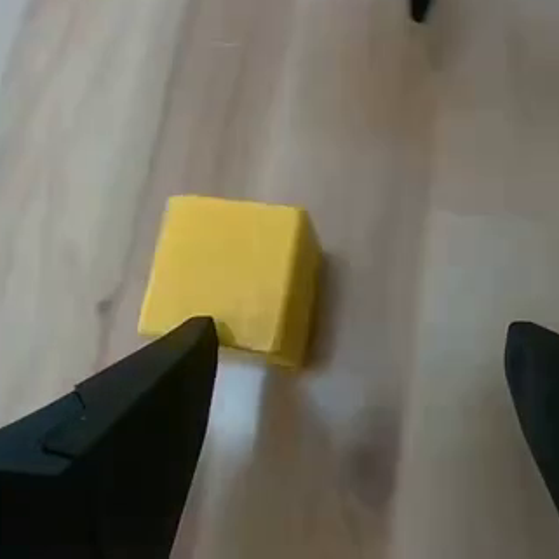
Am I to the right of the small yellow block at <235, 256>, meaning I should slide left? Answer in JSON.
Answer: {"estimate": true}
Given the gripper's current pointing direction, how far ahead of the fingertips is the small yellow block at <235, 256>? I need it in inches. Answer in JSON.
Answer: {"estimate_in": 0.3}
